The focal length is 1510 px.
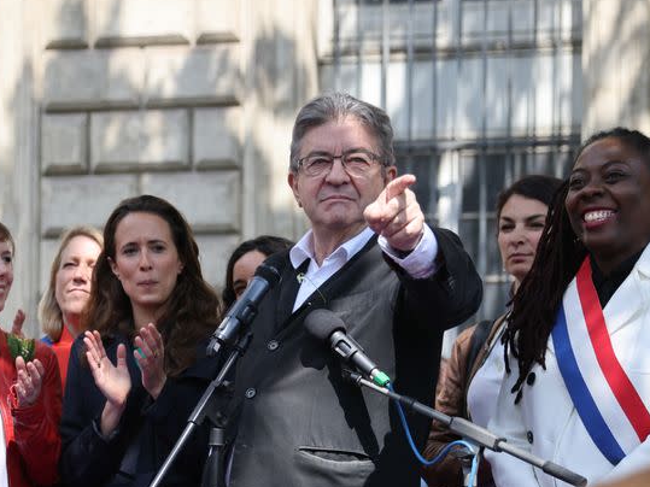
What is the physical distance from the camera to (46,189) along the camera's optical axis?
1024cm

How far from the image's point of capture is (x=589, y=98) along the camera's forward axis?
9.58 meters

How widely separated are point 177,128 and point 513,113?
87.1 inches

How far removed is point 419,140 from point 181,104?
5.24 feet

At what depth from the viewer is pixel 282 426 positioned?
13.0ft

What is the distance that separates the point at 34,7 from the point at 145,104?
3.51 ft

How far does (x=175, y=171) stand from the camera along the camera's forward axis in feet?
32.8

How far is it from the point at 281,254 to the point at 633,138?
1.02m

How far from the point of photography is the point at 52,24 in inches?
405

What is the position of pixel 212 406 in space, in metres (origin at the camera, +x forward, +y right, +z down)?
(3.84, -0.29, 0.42)

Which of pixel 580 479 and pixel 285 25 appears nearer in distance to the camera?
pixel 580 479

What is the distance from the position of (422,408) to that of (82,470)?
2.06 metres

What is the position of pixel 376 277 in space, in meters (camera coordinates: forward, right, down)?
(4.04, 0.14, 0.09)

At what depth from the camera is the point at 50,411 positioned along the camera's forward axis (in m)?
5.43

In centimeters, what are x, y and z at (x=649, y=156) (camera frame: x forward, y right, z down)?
(402, 86, -23)

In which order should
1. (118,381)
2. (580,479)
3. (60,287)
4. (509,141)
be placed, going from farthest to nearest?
(509,141) → (60,287) → (118,381) → (580,479)

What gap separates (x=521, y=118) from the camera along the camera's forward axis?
991cm

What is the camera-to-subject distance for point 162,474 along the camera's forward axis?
3.72 m

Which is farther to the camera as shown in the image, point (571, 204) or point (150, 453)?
point (150, 453)

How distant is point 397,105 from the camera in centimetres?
1012

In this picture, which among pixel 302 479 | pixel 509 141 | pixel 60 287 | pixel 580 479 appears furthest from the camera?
pixel 509 141

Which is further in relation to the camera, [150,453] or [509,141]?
[509,141]

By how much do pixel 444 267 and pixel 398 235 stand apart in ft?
0.65
